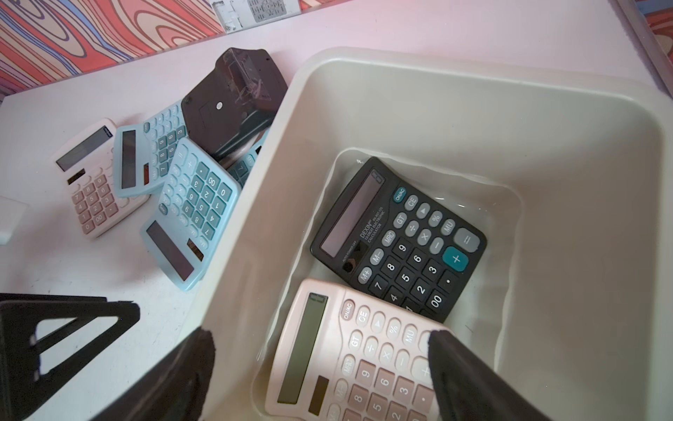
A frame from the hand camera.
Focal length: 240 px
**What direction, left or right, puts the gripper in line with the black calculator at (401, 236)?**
Confirmed: right.

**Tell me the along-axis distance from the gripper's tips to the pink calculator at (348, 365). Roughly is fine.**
Close to 7 centimeters.

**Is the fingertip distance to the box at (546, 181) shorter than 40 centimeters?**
Yep.

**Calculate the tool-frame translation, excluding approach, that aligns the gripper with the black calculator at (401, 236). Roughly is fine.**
You'd move 8 centimeters right and 4 centimeters down.

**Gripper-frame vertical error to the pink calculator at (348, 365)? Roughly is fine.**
Move 12 centimeters down.

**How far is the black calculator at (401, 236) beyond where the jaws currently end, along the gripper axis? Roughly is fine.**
Around 14 centimeters forward.

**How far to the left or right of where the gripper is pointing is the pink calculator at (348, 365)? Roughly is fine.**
Should be 2 centimeters right.

